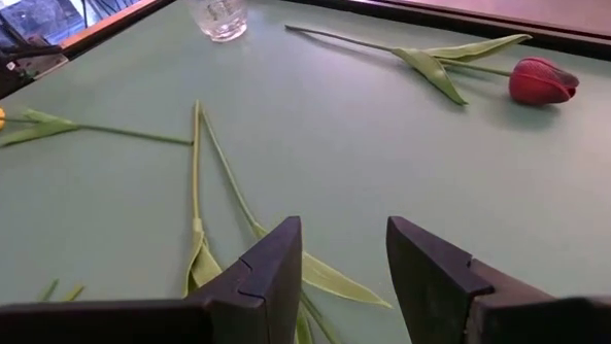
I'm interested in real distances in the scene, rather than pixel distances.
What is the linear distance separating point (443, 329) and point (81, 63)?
23.40 inches

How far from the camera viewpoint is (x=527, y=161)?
8.84 inches

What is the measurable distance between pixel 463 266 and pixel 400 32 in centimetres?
35.7

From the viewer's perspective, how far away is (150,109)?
38.4 centimetres

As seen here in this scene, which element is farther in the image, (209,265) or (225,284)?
(209,265)

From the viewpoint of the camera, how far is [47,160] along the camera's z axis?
0.363 metres

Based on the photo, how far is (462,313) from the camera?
0.061 meters

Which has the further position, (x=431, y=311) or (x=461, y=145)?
(x=461, y=145)

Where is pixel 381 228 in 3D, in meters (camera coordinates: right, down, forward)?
(0.051, 0.037, 0.219)

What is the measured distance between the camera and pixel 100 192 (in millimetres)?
311

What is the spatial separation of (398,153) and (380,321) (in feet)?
0.415

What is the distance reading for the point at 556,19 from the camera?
0.311 metres

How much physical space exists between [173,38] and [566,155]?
1.639 feet

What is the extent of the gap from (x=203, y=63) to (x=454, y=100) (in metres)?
0.307

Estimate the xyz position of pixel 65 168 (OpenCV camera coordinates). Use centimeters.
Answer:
(-24.3, -0.4, 34.7)

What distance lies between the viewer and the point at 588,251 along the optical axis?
0.177 m

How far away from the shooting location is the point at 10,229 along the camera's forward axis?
306 mm

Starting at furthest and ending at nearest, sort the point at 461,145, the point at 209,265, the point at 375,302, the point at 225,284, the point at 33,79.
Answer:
the point at 33,79 > the point at 461,145 > the point at 209,265 > the point at 375,302 > the point at 225,284

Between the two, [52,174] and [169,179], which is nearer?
[169,179]

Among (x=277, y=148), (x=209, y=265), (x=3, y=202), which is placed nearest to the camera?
(x=209, y=265)

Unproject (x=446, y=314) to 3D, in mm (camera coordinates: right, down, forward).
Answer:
(29, 29, 67)

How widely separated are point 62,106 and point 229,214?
0.323 meters

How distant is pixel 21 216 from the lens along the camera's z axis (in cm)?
31.3
